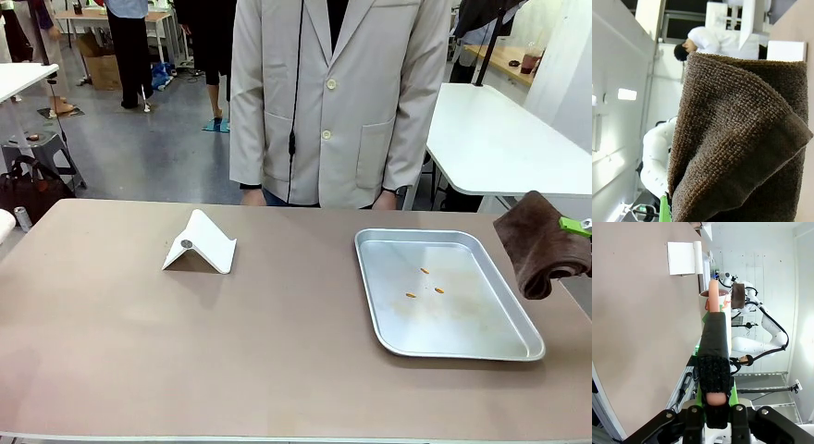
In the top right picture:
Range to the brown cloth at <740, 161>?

Maybe 0.10 m.

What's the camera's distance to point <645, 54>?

5.25 m, roughly.

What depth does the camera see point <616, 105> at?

About 4.13 m from the camera.

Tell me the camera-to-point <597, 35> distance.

Approximately 3.24 m.

